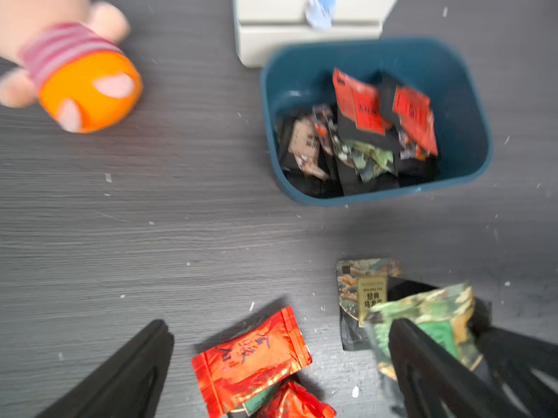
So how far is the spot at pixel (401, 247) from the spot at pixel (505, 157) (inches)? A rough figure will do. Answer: 9
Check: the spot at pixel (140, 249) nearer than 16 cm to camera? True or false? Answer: false
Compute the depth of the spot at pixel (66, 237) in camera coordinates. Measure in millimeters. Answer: 241
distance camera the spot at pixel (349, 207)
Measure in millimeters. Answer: 293
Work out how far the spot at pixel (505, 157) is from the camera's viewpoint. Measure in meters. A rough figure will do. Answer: 0.34
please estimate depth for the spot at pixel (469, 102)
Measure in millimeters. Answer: 269
